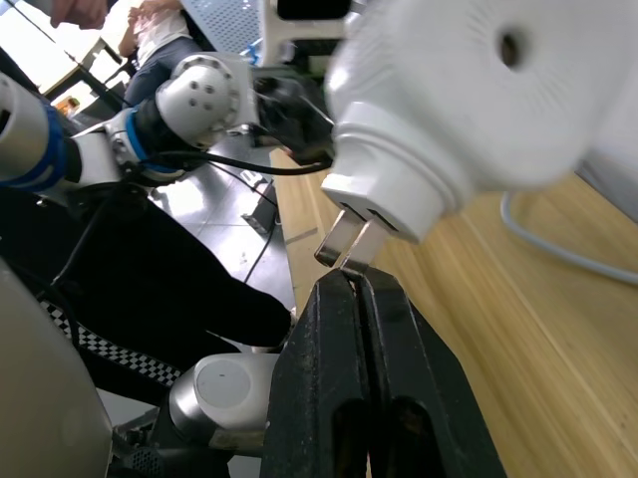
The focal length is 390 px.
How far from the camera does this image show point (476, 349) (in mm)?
271

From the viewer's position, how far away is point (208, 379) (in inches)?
15.22

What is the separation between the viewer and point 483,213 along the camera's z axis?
1.127 feet

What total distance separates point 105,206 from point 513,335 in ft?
1.09

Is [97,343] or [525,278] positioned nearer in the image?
[525,278]

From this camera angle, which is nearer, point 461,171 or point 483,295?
point 461,171

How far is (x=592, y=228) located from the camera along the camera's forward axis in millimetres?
291

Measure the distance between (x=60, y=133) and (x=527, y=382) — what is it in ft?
1.22

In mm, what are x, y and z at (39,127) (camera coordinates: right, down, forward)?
(-196, -77, 270)

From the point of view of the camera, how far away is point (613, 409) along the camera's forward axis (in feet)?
0.70

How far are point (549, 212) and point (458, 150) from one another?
28.5 cm

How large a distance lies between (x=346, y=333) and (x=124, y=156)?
307 mm

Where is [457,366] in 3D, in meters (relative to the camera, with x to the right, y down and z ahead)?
(0.024, 0.022, 0.066)

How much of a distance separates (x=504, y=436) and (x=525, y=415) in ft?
0.06

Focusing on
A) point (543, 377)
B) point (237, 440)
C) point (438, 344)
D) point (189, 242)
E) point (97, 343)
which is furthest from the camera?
point (189, 242)

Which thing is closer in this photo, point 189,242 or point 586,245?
point 586,245

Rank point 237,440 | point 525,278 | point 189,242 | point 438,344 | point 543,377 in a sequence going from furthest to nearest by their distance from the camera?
1. point 189,242
2. point 237,440
3. point 525,278
4. point 543,377
5. point 438,344

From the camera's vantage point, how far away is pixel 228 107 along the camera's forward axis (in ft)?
0.91

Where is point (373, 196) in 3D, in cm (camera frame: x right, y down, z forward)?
(1.2, -0.9, 8.8)

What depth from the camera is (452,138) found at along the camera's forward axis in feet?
0.26

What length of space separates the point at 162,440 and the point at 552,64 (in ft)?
1.31

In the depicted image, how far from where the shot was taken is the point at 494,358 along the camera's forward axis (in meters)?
0.26

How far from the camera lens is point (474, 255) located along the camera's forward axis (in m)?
0.32
